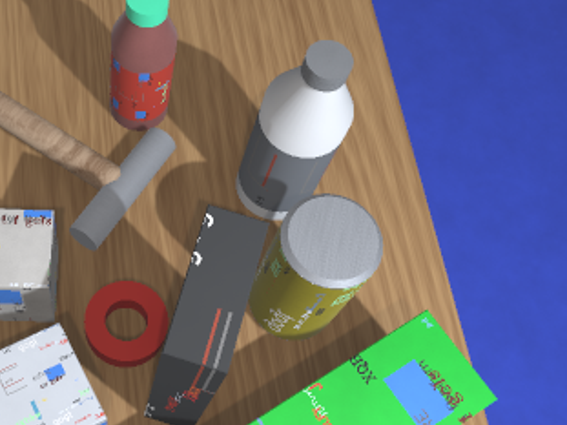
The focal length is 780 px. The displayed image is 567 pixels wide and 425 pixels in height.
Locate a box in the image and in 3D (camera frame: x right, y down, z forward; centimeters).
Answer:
(206, 318), at (-4.0, 5.6, 41.3)

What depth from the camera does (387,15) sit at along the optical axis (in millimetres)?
1997

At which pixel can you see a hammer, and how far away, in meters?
[11,115], 0.606 meters

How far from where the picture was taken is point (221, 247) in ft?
1.419

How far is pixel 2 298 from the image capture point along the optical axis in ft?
1.684

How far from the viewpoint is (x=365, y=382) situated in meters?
0.524

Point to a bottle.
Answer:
[298,132]

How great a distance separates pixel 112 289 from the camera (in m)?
0.568

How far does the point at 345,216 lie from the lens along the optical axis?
517mm

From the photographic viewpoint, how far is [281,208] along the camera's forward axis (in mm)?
625

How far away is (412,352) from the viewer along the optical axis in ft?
1.774
